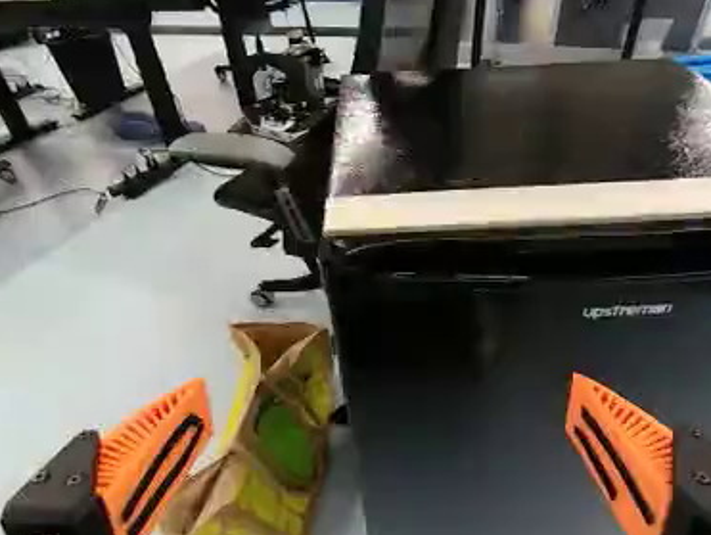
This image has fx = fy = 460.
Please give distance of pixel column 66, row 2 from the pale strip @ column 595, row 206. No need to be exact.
Roughly 170 centimetres.
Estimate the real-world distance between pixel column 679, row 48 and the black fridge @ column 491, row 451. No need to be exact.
roughly 325 centimetres
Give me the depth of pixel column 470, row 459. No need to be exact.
About 48 centimetres from the camera.
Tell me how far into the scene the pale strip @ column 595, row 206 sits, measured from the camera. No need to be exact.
34 centimetres.
